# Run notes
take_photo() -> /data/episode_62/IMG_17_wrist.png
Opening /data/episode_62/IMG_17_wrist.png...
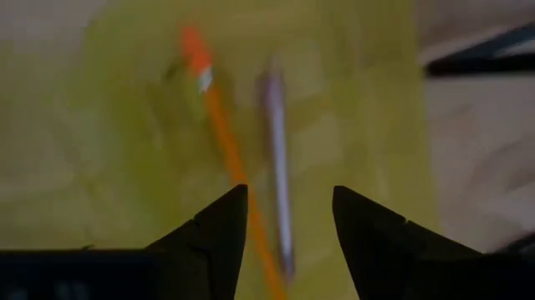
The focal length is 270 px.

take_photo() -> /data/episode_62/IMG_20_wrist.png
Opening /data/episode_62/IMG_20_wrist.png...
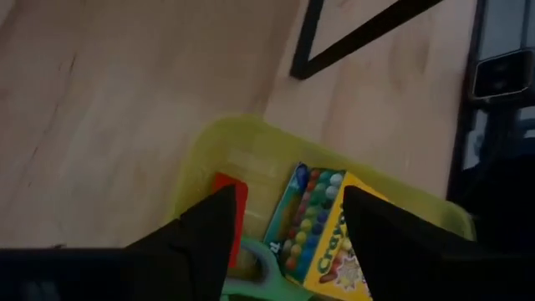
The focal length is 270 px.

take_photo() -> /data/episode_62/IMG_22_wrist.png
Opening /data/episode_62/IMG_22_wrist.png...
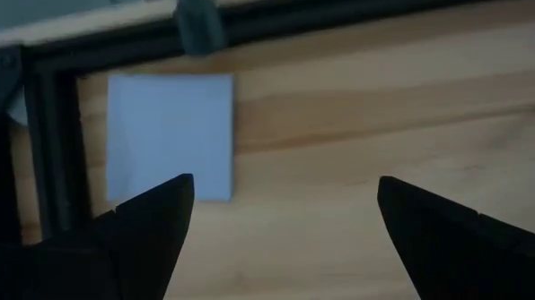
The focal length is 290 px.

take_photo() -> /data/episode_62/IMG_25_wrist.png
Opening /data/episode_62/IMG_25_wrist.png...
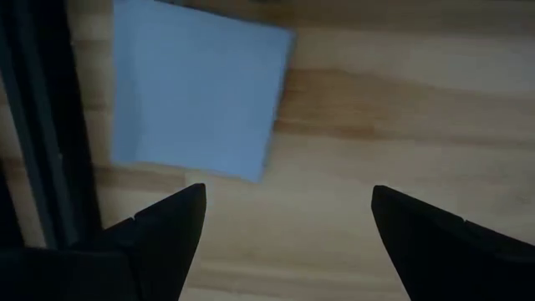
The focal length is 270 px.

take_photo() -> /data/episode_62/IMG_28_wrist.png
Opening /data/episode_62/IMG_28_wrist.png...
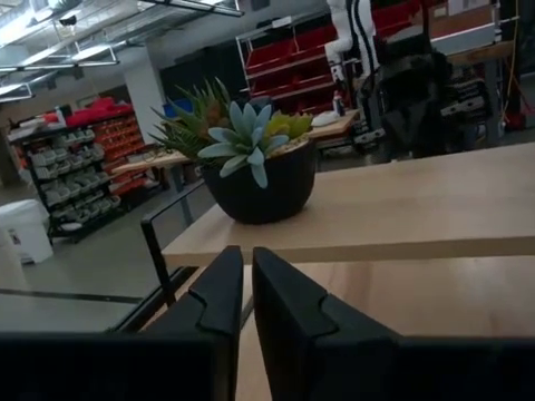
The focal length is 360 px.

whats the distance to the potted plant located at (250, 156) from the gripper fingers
15.8 cm from the fingertips.

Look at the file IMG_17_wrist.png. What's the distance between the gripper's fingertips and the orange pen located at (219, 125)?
Distance is 6.9 cm.

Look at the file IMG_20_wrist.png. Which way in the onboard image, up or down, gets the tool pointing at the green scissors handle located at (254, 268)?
Needs to go down.

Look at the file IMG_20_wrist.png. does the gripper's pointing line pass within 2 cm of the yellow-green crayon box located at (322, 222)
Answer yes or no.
no

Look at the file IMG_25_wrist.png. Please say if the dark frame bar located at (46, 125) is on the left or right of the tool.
Pretty sure it's left.

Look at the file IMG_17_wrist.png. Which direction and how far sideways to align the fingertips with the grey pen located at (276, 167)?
About 0.6 cm to the left.

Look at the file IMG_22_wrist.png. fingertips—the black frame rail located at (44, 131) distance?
Distance is 15.6 cm.

